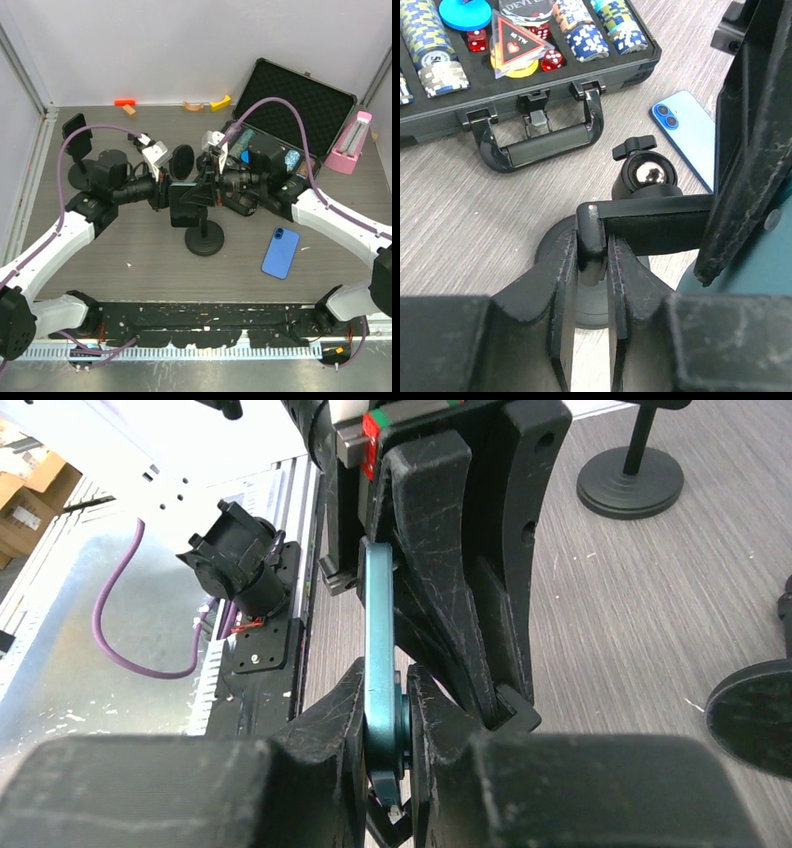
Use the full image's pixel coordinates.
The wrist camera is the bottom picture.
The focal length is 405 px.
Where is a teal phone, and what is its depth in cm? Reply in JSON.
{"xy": [379, 632], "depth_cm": 10.4}
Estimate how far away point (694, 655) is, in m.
0.36
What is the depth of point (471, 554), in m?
0.16
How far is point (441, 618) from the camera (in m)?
0.14
